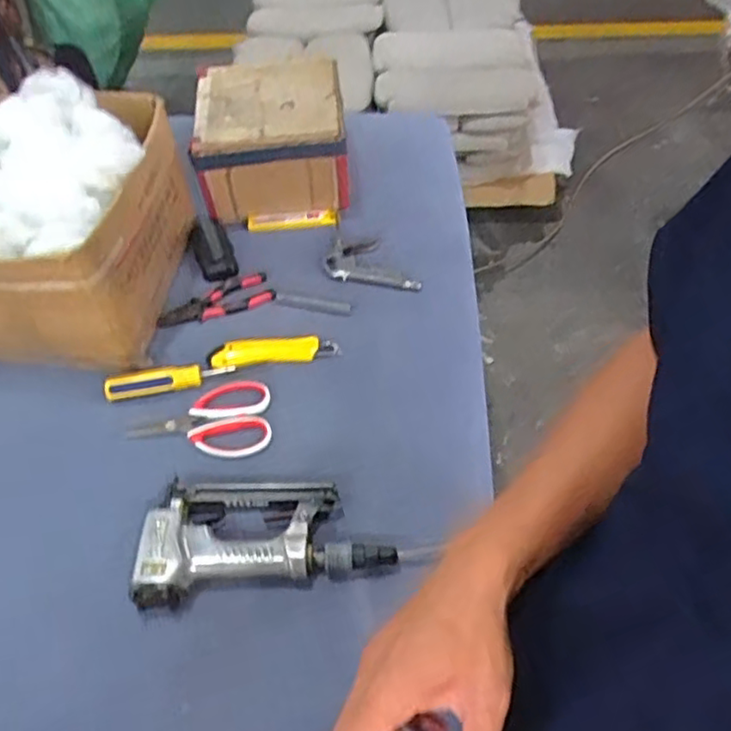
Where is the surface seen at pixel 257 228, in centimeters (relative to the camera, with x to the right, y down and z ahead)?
(-16.0, -20.2, 96.4)

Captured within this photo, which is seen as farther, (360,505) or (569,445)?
(360,505)

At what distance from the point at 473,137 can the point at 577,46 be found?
0.822m

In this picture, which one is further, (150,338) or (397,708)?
(150,338)

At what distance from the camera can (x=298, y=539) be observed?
25.09 inches

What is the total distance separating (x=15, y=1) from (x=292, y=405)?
176.0 centimetres

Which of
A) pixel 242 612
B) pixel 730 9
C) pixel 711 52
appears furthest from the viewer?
pixel 711 52

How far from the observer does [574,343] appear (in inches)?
71.82

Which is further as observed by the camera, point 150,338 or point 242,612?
point 150,338

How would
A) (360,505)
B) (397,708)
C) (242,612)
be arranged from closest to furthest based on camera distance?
1. (397,708)
2. (242,612)
3. (360,505)

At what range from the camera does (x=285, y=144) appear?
88.9 cm

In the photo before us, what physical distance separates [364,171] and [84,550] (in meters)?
0.657

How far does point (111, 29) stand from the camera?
225.0 cm

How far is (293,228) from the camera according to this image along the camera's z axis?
3.175ft

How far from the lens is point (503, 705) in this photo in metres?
0.349

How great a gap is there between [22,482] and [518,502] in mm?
574

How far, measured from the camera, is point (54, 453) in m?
0.739

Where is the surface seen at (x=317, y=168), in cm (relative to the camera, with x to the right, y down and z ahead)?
(-6.8, -27.7, 92.9)

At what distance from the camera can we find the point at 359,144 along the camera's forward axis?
40.89 inches

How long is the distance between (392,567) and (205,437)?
0.859 ft

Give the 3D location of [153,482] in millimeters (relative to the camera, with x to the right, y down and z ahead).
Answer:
(-233, 128, 706)

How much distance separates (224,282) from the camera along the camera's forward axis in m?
0.892

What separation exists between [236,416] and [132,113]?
0.421 m
